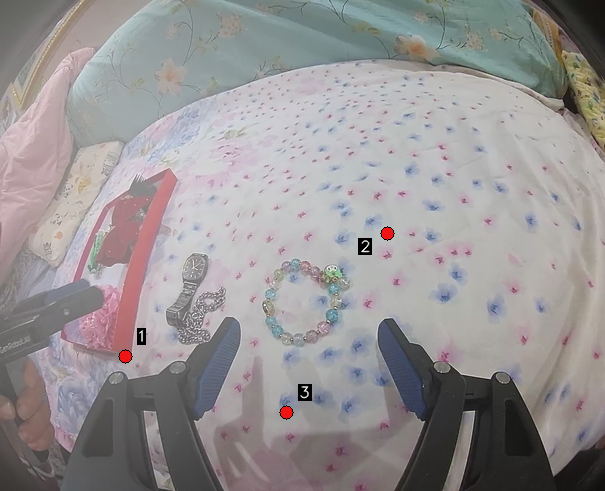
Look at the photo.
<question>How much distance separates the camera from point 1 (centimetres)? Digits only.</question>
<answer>18.6</answer>
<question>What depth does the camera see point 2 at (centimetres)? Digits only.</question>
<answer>16.5</answer>
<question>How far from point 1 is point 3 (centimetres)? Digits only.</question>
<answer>20.5</answer>
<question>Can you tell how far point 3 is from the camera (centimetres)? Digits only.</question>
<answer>12.1</answer>
